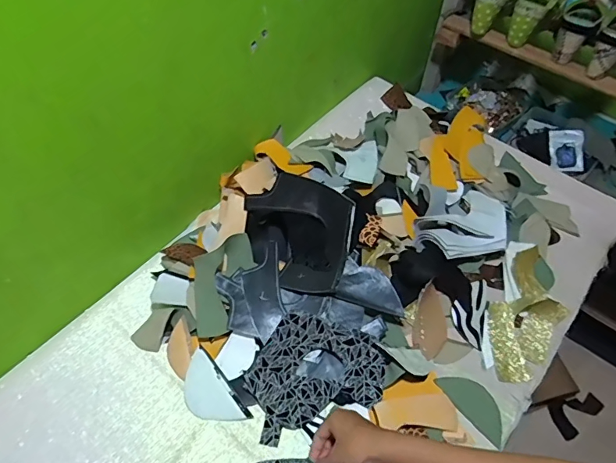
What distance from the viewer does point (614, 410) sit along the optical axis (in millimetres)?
1338

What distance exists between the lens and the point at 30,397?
24.39 inches

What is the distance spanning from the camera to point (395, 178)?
2.674 feet

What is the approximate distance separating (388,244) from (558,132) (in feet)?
1.848

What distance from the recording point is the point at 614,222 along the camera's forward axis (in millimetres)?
858

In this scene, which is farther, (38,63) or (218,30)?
(218,30)

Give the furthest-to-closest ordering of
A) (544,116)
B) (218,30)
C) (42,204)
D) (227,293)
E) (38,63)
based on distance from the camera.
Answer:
(544,116) → (227,293) → (218,30) → (42,204) → (38,63)

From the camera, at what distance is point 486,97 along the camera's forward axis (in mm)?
1109

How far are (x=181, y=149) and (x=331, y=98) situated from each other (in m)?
0.407

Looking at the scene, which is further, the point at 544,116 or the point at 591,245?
the point at 544,116

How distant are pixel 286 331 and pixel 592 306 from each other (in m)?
1.068

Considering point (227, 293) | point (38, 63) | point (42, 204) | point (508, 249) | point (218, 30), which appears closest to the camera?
point (38, 63)

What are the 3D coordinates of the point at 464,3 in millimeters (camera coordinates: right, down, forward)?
(367, -535, 1037)

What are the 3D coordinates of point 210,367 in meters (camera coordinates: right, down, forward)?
(-0.144, 0.201, 0.649)

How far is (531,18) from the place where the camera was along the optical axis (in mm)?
867

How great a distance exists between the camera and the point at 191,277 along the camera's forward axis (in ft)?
2.266

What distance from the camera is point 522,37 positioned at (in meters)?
0.917

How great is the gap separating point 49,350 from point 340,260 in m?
0.458

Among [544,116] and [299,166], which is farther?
[544,116]

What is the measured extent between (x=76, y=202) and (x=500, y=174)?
0.717 meters

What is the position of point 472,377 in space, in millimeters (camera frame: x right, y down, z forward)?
(246, 218, 659)

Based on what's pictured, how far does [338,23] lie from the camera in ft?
2.768

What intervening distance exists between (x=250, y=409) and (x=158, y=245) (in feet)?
1.068
